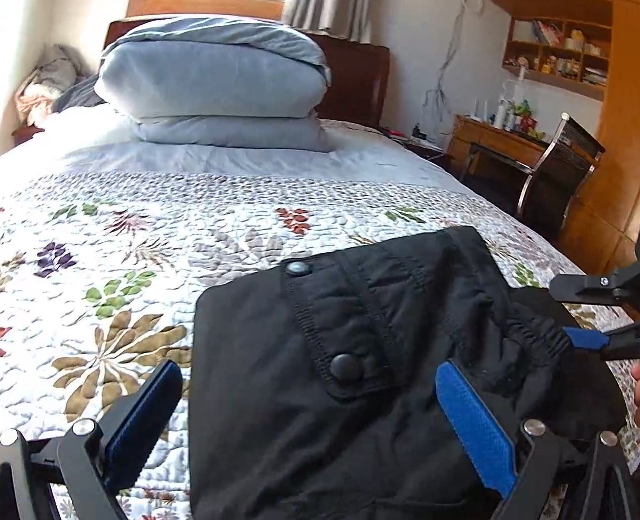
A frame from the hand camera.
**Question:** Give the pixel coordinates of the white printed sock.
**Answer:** not found

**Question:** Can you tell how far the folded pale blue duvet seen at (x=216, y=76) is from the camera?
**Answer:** 765 millimetres

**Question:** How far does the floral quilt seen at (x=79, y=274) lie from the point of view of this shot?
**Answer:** 291 millimetres

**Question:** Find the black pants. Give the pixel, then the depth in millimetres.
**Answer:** (x=358, y=401), 150 millimetres

